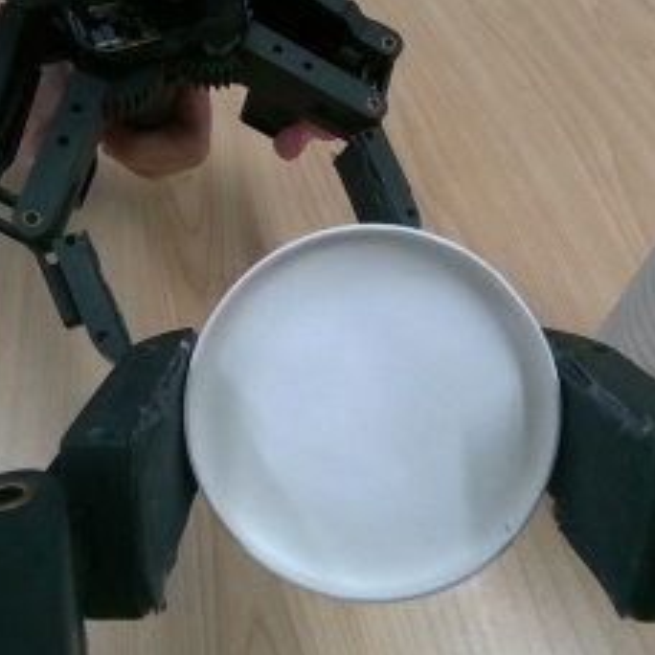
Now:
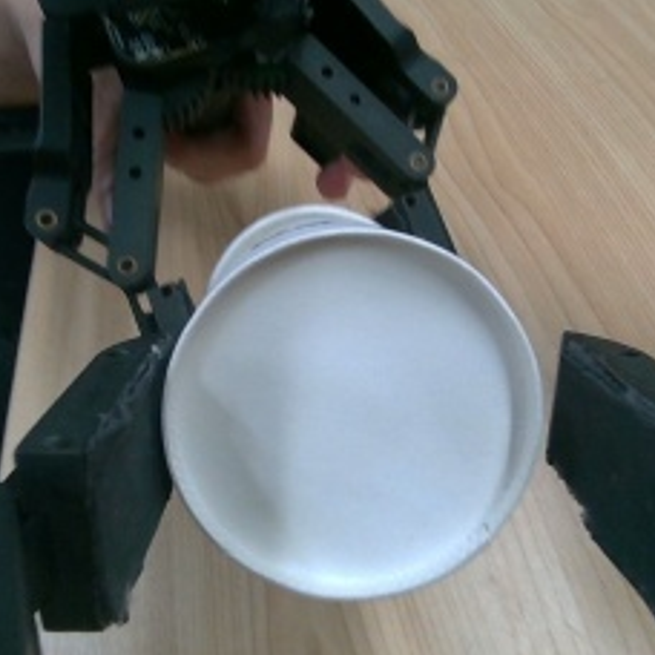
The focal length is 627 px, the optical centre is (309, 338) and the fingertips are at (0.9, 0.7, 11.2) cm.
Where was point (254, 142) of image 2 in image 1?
[198, 138]
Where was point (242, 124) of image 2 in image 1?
[186, 121]
